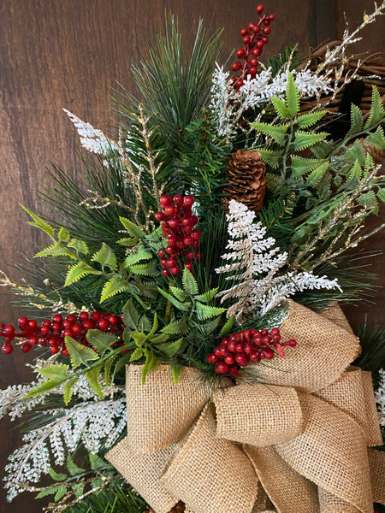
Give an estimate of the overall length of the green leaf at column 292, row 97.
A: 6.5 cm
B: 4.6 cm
B: 4.6 cm
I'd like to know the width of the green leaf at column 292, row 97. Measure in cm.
1.3 cm
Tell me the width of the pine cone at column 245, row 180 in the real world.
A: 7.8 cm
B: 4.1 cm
B: 4.1 cm
